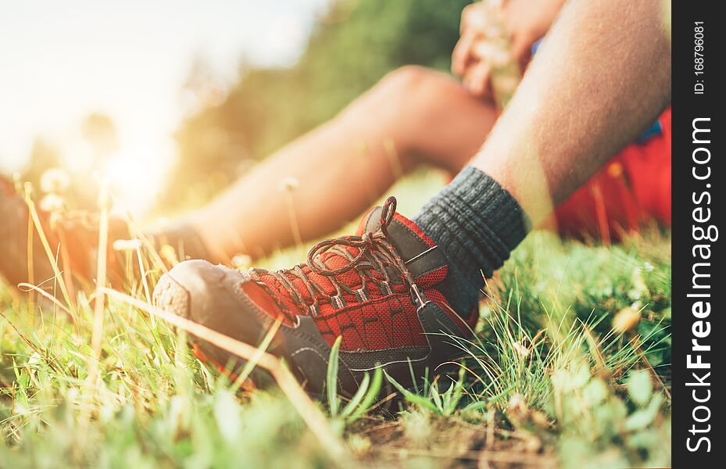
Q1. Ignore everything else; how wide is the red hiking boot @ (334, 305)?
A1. About 11.8 centimetres.

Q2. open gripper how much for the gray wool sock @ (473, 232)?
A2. About 9.4 centimetres.

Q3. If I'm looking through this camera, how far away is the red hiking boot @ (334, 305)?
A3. About 49.5 centimetres.

